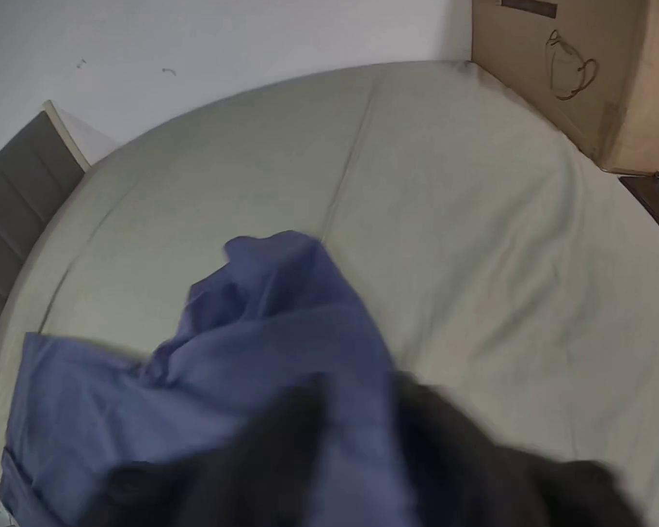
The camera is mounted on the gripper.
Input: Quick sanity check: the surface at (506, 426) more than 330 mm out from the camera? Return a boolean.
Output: false
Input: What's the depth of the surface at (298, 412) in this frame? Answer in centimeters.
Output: From the viewpoint of this photo, the surface at (298, 412) is 7.8 cm away.
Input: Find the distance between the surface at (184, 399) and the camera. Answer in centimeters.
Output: The range from the camera to the surface at (184, 399) is 18.7 cm.
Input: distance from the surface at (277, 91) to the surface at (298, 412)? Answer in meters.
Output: distance from the surface at (277, 91) to the surface at (298, 412) is roughly 0.740 m
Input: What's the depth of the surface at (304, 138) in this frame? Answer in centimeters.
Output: The distance from the camera to the surface at (304, 138) is 40.3 cm.
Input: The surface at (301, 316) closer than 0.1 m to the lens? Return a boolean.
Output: false
